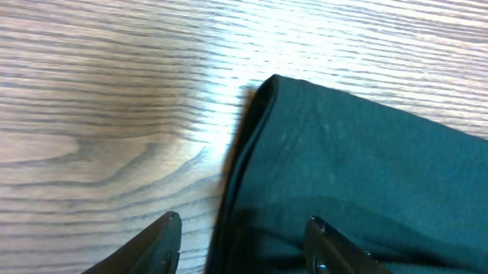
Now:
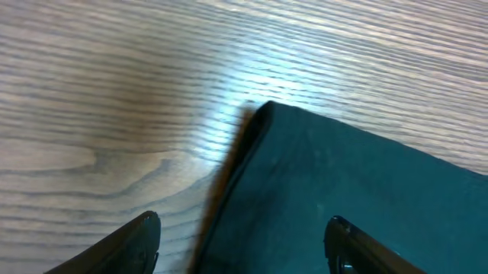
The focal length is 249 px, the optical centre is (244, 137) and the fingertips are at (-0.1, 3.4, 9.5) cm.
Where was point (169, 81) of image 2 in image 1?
[148, 61]
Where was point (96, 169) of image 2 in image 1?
[80, 157]
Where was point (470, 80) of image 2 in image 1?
[465, 42]
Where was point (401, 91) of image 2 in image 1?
[393, 58]
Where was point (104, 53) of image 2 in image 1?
[77, 36]
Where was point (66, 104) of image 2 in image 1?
[43, 92]
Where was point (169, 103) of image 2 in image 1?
[150, 85]
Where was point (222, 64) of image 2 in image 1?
[201, 40]
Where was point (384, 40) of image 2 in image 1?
[372, 4]
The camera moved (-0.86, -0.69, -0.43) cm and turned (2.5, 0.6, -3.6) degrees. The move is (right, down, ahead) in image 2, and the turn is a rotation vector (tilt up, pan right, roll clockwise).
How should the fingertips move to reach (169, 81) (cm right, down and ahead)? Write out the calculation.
In image 1: (148, 61)
Lens distortion: small
Corrected for the turn = (148, 61) rotated by (-2.5, -0.6, 3.6) degrees = (151, 67)
Shift in x = 151 − 169 = -18 px
Pixels from centre = 151 − 244 = -93 px
Depth = (focal length × move right − pixels from centre × move ahead) ÷ shift = (249 × (-0.86) − (-93) × (-0.43)) ÷ (-18) = (-214.14 − 39.99) ÷ (-18) = -254.13 ÷ (-18) = 14.1 cm
Right of the camera = (x − centre x) × depth ÷ focal length = (169 − 244) × 14.1 ÷ 249 = -4.2 cm
Down from the camera = (y − centre y) × depth ÷ focal length = (81 − 137) × 14.1 ÷ 249 = -3.2 cm
Offset = (right, down, depth) − fingertips = (-4.2, -3.2, 14.1) − (-0.1, 3.4, 9.5) = (-4.1, -6.6, 4.6) cm
Between the fingers? no
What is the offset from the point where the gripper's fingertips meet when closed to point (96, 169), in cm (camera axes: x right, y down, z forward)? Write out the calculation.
In image 1: (80, 157)
Lens distortion: small
Corrected for the turn = (80, 157) rotated by (-2.5, -0.6, 3.6) degrees = (74, 158)
Shift in x = 74 − 96 = -22 px
Pixels from centre = 74 − 244 = -170 px
Depth = (focal length × move right − pixels from centre × move ahead) ÷ shift = (249 × (-0.86) − (-170) × (-0.43)) ÷ (-22) = (-214.14 − 73.1) ÷ (-22) = -287.24 ÷ (-22) = 13.1 cm
Right of the camera = (x − centre x) × depth ÷ focal length = (96 − 244) × 13.1 ÷ 249 = -7.8 cm
Down from the camera = (y − centre y) × depth ÷ focal length = (169 − 137) × 13.1 ÷ 249 = 1.7 cm
Offset = (right, down, depth) − fingertips = (-7.8, 1.7, 13.1) − (-0.1, 3.4, 9.5) = (-7.7, -1.7, 3.6) cm
Between the fingers? no
